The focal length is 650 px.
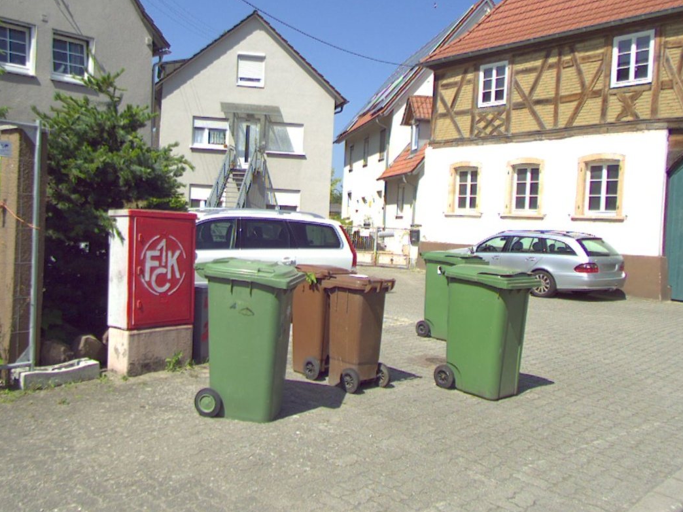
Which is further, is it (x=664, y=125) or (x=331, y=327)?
(x=664, y=125)

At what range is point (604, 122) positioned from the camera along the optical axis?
1725 centimetres

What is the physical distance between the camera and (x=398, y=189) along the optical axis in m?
31.4

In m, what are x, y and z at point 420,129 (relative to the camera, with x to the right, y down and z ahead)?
(3.40, -5.43, 29.61)

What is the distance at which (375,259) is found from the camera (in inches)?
864

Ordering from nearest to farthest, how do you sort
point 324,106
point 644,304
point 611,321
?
point 611,321 < point 644,304 < point 324,106

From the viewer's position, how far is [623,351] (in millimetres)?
8624

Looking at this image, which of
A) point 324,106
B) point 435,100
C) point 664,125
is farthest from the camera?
point 324,106

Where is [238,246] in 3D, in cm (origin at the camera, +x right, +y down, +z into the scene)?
(-132, -11, 821)

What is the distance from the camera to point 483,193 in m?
19.8

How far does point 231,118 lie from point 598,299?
16.2m

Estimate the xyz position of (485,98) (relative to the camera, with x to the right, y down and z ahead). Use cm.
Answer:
(469, -506, 2250)

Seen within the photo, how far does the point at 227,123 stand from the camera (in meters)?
26.3

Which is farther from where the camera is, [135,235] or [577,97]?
[577,97]

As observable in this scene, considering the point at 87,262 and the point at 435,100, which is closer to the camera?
the point at 87,262

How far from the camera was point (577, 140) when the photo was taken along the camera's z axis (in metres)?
17.7

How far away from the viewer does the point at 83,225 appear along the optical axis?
5.31 metres

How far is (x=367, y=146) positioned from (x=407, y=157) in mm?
7962

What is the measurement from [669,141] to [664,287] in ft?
10.6

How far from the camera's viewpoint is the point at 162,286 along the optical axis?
548cm

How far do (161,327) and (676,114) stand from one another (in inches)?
565

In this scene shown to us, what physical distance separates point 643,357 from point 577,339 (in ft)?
3.09

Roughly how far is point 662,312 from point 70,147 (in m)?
11.8
